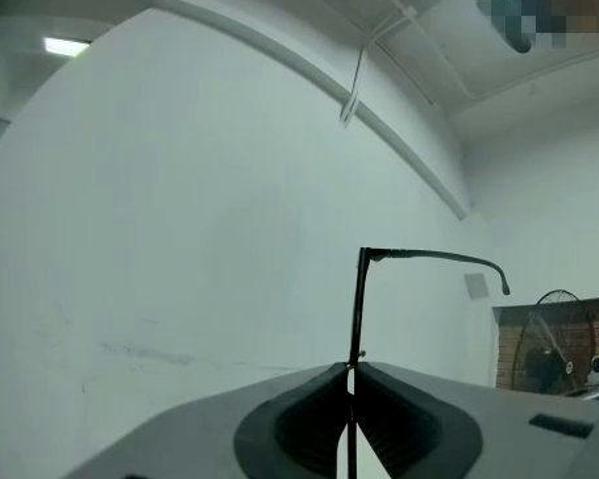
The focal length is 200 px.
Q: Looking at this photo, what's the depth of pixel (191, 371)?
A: Roughly 370 mm
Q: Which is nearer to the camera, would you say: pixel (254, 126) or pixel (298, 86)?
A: Pixel (254, 126)
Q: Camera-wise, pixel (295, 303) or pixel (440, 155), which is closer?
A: Pixel (295, 303)
